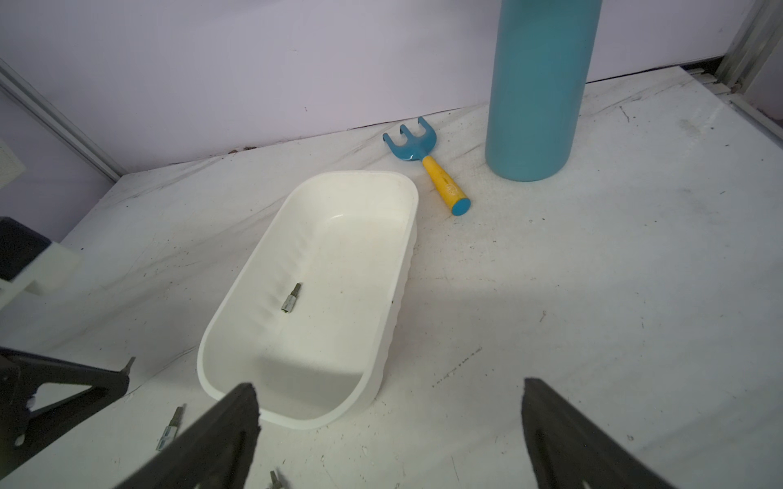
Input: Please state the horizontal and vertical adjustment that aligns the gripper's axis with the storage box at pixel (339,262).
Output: Left: 2.4 in and down: 3.4 in.
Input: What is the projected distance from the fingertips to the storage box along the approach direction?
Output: Roughly 9.0 in.
